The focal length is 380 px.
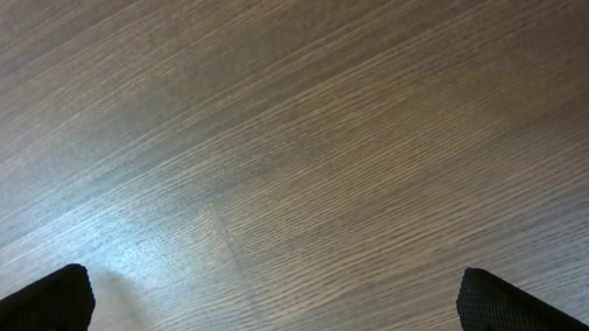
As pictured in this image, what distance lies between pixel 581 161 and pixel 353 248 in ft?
0.504

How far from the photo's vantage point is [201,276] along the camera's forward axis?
29.2 cm

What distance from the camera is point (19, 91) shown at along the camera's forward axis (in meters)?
0.309

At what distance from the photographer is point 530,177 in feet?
0.820

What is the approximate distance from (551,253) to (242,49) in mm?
249

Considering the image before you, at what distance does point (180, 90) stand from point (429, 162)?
18.9 cm

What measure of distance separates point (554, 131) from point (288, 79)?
17.6cm

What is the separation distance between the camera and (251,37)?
0.898 ft

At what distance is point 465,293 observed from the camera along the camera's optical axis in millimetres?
97

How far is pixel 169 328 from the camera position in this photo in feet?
0.981

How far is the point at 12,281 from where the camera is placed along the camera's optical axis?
1.055 feet

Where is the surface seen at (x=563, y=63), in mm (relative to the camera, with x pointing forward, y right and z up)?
(242, 170, 65)

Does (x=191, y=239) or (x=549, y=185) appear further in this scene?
(x=191, y=239)

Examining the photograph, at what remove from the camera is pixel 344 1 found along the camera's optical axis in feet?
0.858

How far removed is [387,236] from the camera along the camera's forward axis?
0.876 ft

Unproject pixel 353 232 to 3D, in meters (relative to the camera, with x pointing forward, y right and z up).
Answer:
(0.271, 0.041, -0.047)

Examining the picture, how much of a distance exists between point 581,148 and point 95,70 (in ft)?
1.158

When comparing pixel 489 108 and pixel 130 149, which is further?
pixel 130 149

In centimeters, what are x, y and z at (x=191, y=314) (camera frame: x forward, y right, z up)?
(29.5, -8.0, -11.5)

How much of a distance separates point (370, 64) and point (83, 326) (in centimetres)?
22.7

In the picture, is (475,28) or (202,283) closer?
(475,28)
